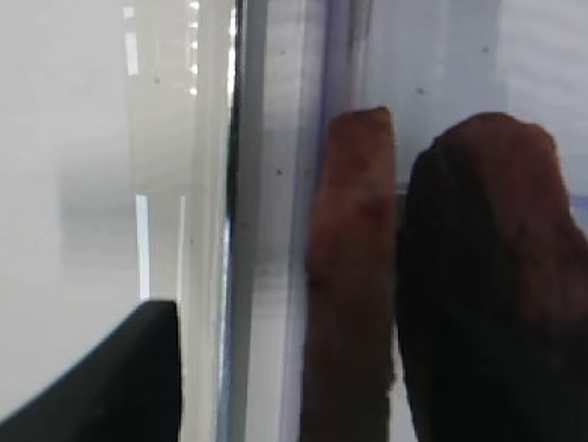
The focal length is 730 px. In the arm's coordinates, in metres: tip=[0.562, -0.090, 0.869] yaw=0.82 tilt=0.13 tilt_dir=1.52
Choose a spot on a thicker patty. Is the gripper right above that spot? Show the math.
Thicker patty: pixel (501, 222)
Going straight down, the gripper lands at: (304, 340)
Offset right in the image ≈ 0.034 m
Offset up in the image ≈ 0.019 m
Image right, in the arm's axes = (cos(yaw), sin(yaw)) = (cos(0.82), sin(0.82)) = (0.682, 0.731)
Image up, in the arm's axes = (-sin(yaw), cos(yaw)) = (-0.731, 0.682)
Move = offset right × image right + offset up × image up = 0.034 × (0.682, 0.731) + 0.019 × (-0.731, 0.682) = (0.009, 0.038) m
Goal = tip + move = (0.562, -0.090) + (0.009, 0.038) = (0.571, -0.052) m
Distance to move = √(0.009² + 0.038²) = 0.039 m
Lined up (within 0.02 m)? 0.039 ≥ 0.02, so no
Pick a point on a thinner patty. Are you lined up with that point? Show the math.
Thinner patty: pixel (343, 341)
Going straight down, the gripper lands at: (304, 340)
Offset right in the image ≈ 0.006 m
Offset up in the image ≈ 0.000 m
Image right, in the arm's axes = (cos(yaw), sin(yaw)) = (cos(0.82), sin(0.82)) = (0.682, 0.731)
Image up, in the arm's axes = (-sin(yaw), cos(yaw)) = (-0.731, 0.682)
Move = offset right × image right + offset up × image up = 0.006 × (0.682, 0.731) + 0.000 × (-0.731, 0.682) = (0.004, 0.004) m
Goal = tip + move = (0.562, -0.090) + (0.004, 0.004) = (0.566, -0.086) m
Distance to move = √(0.004² + 0.004²) = 0.006 m
Lined up (within 0.02 m)? 0.006 < 0.02, so yes
